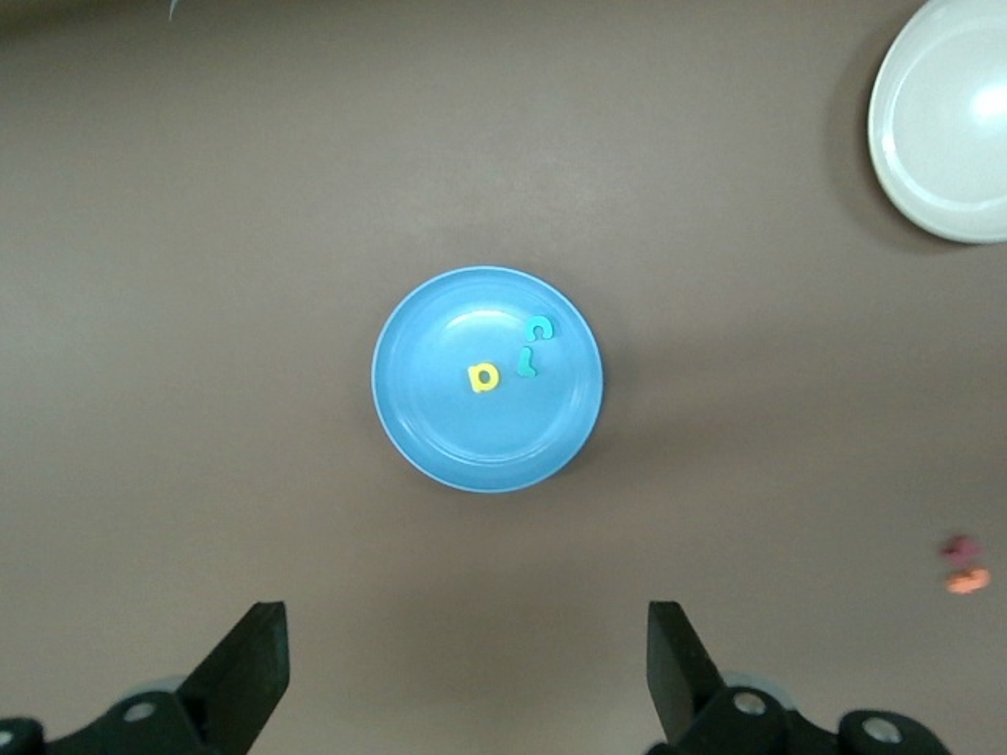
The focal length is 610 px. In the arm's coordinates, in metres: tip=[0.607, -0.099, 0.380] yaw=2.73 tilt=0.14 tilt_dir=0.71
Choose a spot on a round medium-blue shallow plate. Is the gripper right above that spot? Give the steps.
Round medium-blue shallow plate: pixel (472, 450)
Spot straight below the gripper: (523, 362)
Offset right in the picture ≈ -0.046 m
Offset up in the picture ≈ -0.080 m
Picture right, in the arm's axes = (cos(yaw), sin(yaw)) = (cos(2.73), sin(2.73)) = (-0.916, 0.400)
Picture up, in the arm's axes = (-sin(yaw), cos(yaw)) = (-0.400, -0.916)
Move = offset right * picture right + offset up * picture up = -0.046 * (-0.916, 0.400) + (-0.080) * (-0.400, -0.916) = (0.074, 0.055) m
New position = tip + move = (0.607, -0.099) + (0.074, 0.055) = (0.681, -0.044) m
Length of the move = sqrt(0.074^2 + 0.055^2) = 0.092 m
Lined up (within 0.02 m)? 0.092 >= 0.02, so no
